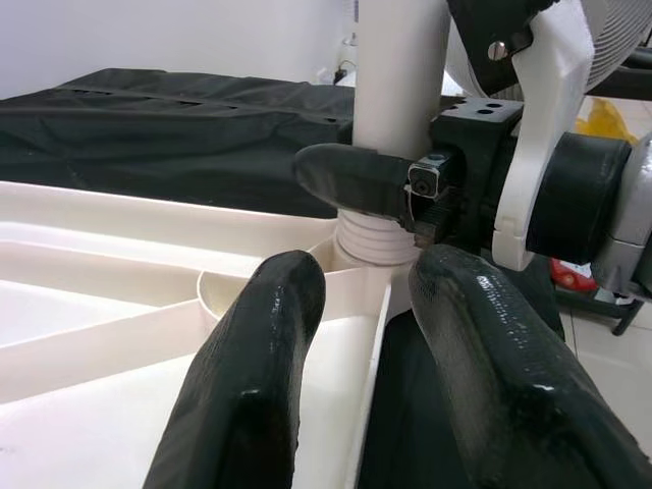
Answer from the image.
- camera depth of the surface at <502, 221>: 146 mm.
- the surface at <192, 394> distance from viewpoint: 60 mm.
- camera-to-surface at <608, 140> distance: 143 mm.
- nearer of the surface at <60, 89> and the surface at <73, 254>: The surface at <73, 254>.
- measured depth of the surface at <602, 252>: 142 mm.
